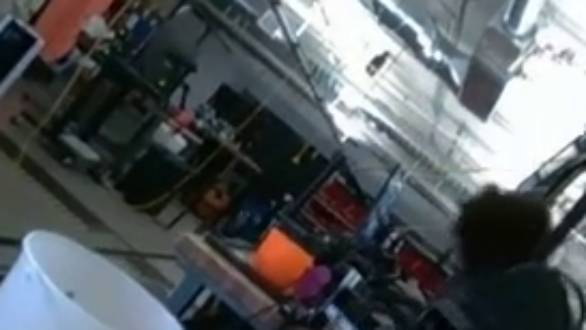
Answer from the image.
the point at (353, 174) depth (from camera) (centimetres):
490
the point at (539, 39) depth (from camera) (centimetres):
413
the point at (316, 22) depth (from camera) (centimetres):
512
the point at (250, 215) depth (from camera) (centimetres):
501
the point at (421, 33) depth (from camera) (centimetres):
488
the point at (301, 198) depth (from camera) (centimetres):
483
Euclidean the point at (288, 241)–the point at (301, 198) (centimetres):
267
